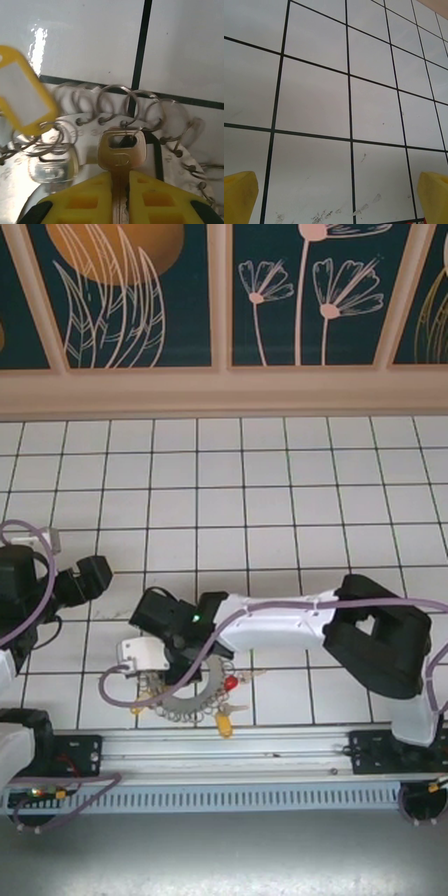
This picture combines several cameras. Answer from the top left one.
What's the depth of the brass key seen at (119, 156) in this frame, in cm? I'd estimate 9.4 cm.
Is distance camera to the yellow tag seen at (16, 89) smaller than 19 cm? Yes
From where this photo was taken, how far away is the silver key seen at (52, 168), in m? It's about 0.099 m away.
